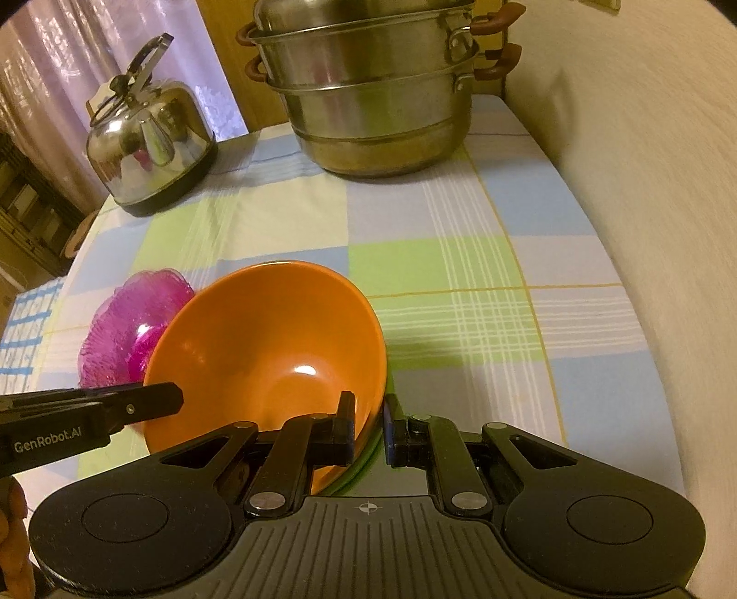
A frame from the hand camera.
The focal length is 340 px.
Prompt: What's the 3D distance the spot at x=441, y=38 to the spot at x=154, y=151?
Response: 41.5 cm

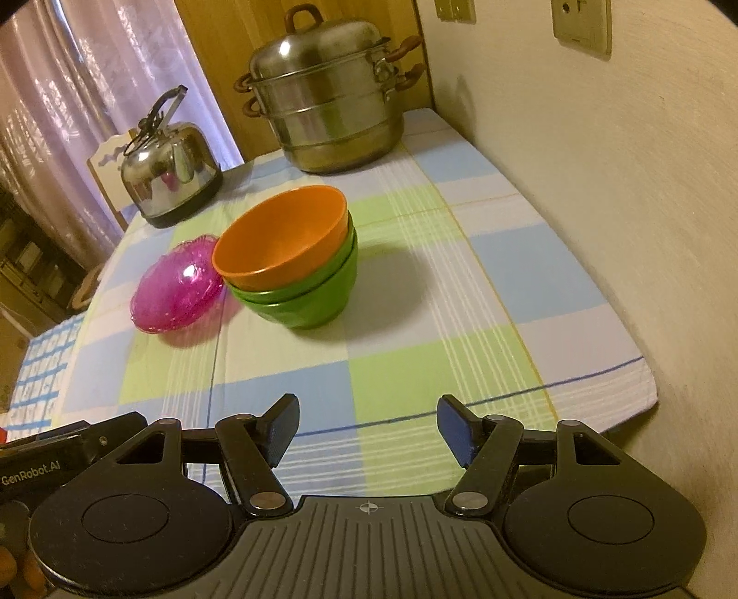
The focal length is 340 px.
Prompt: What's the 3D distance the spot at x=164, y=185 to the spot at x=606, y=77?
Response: 76.3 cm

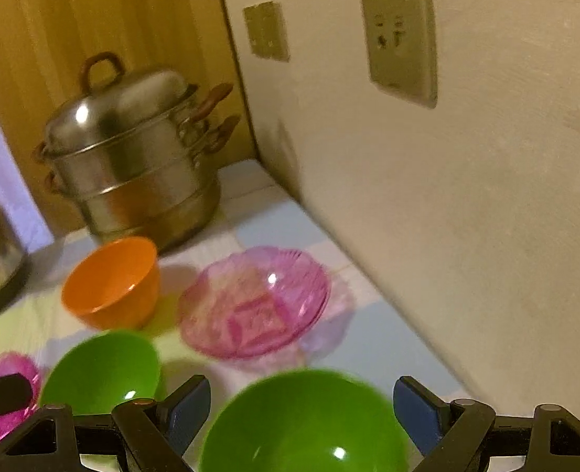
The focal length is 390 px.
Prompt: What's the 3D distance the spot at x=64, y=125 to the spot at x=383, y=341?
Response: 53.3 cm

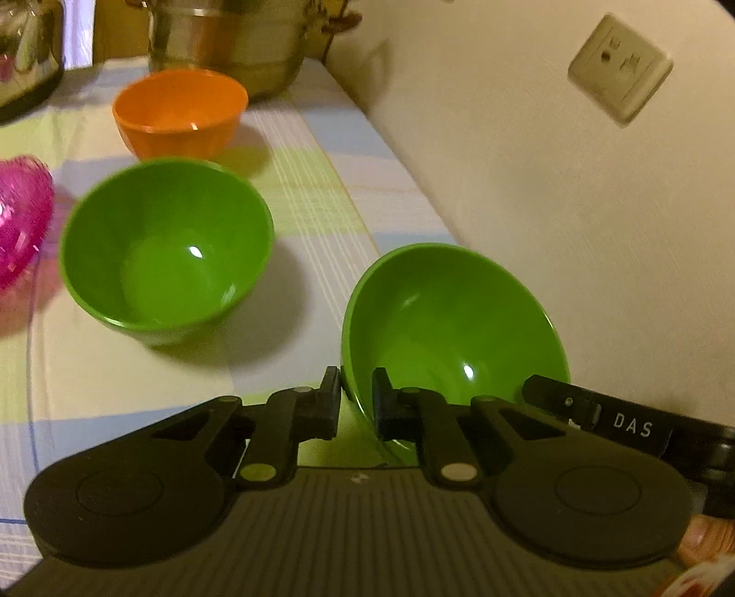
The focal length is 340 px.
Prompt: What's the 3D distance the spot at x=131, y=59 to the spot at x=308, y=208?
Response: 52.5 cm

